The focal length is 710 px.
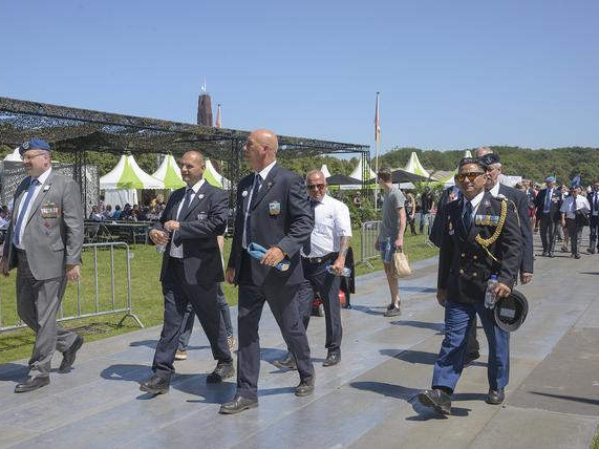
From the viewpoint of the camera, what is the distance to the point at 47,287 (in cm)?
559

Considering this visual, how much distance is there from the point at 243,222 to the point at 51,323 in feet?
6.18

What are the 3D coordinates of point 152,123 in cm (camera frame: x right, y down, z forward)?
(-411, -283, 1973)

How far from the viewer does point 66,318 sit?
769cm

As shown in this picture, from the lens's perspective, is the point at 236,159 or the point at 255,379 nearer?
the point at 255,379

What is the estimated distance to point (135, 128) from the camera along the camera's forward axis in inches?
789

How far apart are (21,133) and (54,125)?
2.01m

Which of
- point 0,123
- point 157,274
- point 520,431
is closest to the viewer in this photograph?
point 520,431

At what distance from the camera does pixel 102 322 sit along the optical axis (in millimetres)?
8681

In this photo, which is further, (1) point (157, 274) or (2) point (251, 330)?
(1) point (157, 274)

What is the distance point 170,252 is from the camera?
547cm

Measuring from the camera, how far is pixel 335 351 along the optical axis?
638 cm

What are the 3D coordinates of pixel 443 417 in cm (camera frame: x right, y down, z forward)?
(97, 130, 479)

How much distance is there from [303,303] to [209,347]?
4.54ft

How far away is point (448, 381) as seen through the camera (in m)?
4.75

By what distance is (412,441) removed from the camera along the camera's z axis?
4329mm

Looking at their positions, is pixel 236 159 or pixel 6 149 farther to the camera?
pixel 6 149

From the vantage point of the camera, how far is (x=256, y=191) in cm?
496

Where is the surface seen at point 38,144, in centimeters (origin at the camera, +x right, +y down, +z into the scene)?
(-211, -65, 568)

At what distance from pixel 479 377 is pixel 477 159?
6.25ft

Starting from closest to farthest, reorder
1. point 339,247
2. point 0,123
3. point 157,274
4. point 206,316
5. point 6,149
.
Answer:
1. point 206,316
2. point 339,247
3. point 157,274
4. point 0,123
5. point 6,149

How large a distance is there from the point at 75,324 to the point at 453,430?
5.52 m

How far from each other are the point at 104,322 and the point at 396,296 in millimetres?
3703
